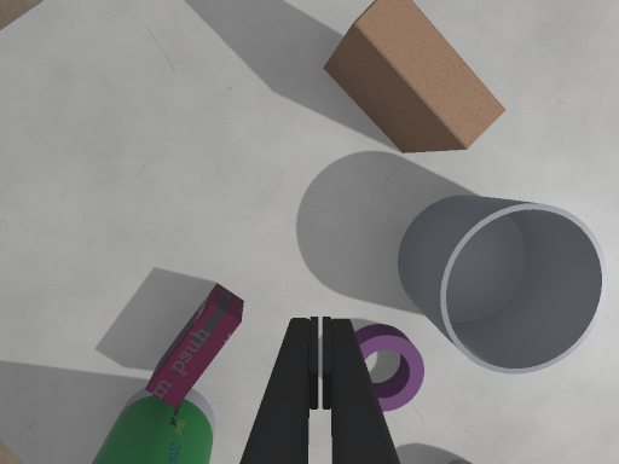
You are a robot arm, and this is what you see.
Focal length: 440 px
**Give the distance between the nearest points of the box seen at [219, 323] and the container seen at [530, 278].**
around 98 mm

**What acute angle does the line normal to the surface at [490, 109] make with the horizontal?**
around 90°

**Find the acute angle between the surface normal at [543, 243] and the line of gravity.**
around 89°

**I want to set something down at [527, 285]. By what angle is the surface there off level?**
around 88°

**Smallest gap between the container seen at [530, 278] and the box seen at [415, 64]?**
around 36 mm

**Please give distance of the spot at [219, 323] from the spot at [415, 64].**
around 158 mm

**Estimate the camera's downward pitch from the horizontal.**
around 79°

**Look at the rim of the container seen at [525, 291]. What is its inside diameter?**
around 80 mm

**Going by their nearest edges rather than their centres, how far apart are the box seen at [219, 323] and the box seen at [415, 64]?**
around 133 mm

